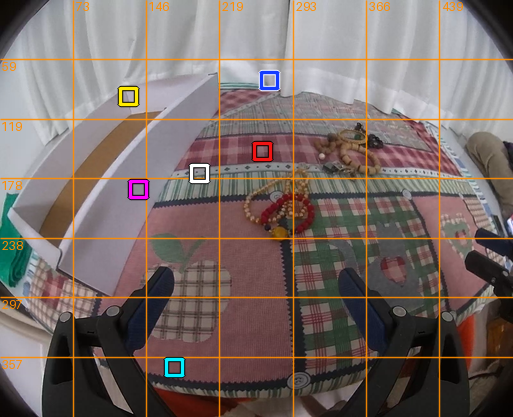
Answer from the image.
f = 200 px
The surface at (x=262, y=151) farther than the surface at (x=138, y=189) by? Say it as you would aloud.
eleven centimetres
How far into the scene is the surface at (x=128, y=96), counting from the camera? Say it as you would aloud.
forty-two centimetres
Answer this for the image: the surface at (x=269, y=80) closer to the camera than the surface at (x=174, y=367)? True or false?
false
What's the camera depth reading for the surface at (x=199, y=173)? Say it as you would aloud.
thirty-one centimetres
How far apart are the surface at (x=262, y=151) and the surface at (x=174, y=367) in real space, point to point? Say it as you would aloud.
thirty-four centimetres
